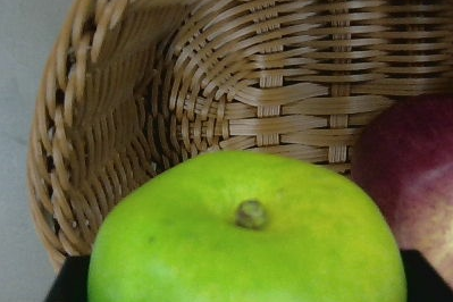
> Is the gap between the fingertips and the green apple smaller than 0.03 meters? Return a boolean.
false
